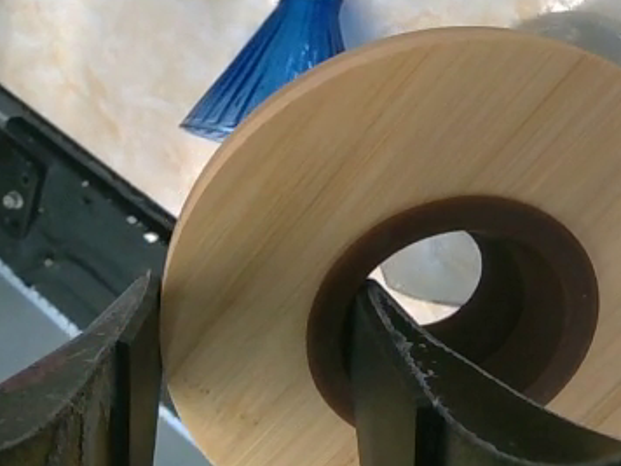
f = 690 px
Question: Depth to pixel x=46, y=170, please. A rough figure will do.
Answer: It's 47 centimetres away.

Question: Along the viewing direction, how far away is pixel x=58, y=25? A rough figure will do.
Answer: 43 centimetres.

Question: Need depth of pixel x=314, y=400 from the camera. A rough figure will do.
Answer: It's about 15 centimetres away.

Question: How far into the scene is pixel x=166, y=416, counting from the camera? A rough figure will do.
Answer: It's roughly 49 centimetres from the lens.

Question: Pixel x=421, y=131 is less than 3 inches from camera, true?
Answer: No.

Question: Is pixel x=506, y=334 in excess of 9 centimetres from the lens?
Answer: Yes.

